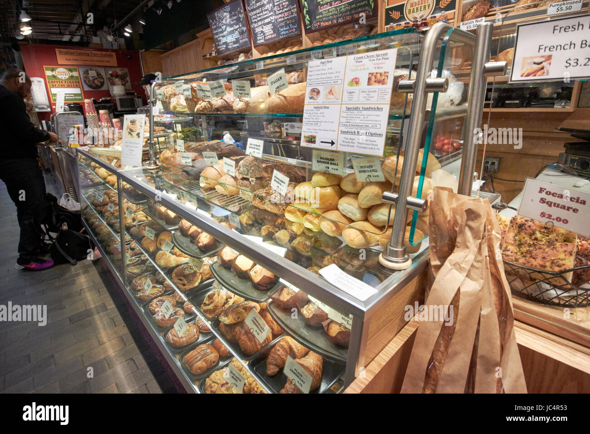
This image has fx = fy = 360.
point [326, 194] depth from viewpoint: 41.3 inches.
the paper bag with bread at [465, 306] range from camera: 32.0 inches.
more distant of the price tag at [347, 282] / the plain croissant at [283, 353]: The plain croissant.
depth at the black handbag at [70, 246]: 122.3 inches.
